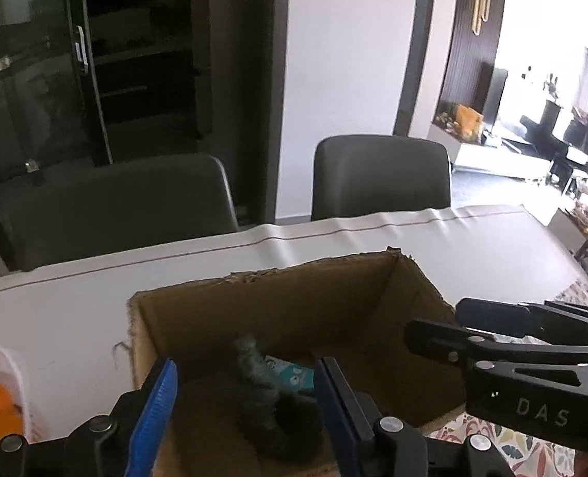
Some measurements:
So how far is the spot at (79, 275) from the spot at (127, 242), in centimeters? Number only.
9.2
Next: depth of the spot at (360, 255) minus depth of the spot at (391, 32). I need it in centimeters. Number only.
-87.3
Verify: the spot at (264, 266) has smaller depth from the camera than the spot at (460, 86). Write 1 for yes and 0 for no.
1
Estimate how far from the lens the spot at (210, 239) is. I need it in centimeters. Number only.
47.7
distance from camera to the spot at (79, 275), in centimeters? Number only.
39.0
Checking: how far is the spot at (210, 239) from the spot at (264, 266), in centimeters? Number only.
10.0
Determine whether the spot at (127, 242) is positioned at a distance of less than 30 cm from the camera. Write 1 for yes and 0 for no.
0
